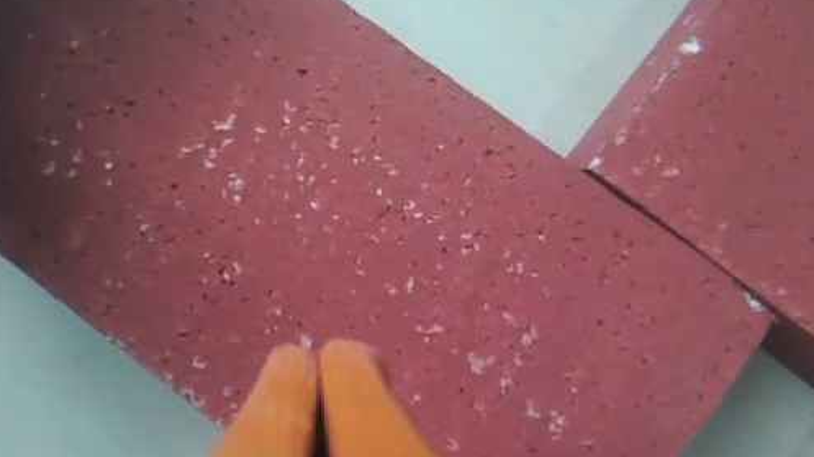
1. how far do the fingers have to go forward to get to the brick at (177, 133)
Roughly 4.7 inches.
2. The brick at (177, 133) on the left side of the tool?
Yes.
